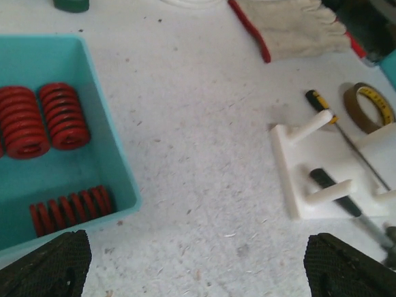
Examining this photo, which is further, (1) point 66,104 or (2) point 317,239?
(1) point 66,104

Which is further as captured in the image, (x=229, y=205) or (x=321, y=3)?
(x=321, y=3)

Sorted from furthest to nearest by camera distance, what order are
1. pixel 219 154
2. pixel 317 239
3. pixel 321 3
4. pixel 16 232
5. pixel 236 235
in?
pixel 321 3 → pixel 219 154 → pixel 236 235 → pixel 16 232 → pixel 317 239

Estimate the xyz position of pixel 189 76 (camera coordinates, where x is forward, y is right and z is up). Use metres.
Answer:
(0.333, -0.011, 0.089)

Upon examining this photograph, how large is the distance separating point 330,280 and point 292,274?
221mm

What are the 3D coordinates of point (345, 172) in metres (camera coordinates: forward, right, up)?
(0.368, 0.207, -0.034)

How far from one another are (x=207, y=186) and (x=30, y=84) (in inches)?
7.26

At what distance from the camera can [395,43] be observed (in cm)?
55.6

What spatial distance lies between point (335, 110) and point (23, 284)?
18.49 inches

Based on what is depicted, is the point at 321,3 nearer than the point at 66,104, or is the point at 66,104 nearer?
the point at 66,104

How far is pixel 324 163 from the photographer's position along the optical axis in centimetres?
35.0

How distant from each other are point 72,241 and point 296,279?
0.262 m

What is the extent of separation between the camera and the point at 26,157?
21.1cm

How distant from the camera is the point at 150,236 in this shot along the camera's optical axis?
0.230m

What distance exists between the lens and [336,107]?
1.449 ft

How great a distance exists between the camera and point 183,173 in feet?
0.888

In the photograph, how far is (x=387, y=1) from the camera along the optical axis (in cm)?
56.9

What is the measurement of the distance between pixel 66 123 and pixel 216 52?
238mm

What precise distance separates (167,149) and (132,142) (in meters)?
0.037

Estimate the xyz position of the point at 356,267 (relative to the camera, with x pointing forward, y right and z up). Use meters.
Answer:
(0.069, 0.042, -0.032)

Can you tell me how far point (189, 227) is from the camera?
0.248 metres

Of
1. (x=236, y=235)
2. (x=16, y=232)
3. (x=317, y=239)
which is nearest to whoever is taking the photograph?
(x=317, y=239)

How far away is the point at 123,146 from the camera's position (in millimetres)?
258
